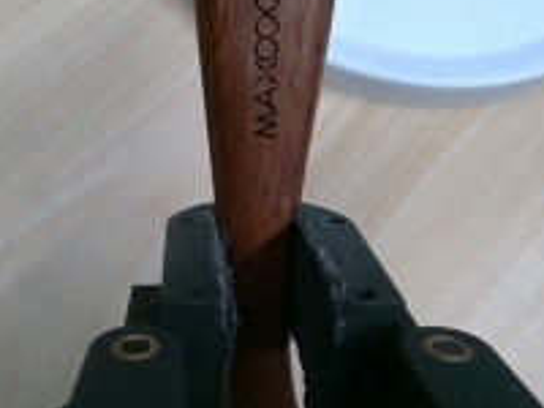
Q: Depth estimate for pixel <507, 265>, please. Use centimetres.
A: Close to 19.1cm.
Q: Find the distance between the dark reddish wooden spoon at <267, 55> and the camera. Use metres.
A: The depth is 0.082m.
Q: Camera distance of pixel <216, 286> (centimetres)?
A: 7.9cm from the camera.
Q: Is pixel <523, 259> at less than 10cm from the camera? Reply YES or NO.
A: NO
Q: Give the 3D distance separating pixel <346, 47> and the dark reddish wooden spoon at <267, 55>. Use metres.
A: About 0.120m, straight-line.
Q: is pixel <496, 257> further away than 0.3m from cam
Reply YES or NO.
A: NO
